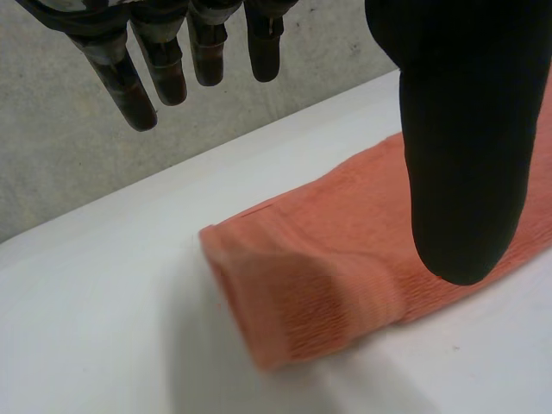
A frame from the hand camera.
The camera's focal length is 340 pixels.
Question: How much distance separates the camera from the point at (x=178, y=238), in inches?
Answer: 14 inches

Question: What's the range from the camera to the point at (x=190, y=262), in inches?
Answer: 12 inches

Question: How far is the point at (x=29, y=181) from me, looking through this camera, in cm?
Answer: 56 centimeters

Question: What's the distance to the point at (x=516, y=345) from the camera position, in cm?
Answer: 15 centimeters

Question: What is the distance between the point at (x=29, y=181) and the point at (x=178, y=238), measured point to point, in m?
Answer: 0.38 meters

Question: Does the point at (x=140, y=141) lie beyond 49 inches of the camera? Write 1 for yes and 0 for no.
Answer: 0

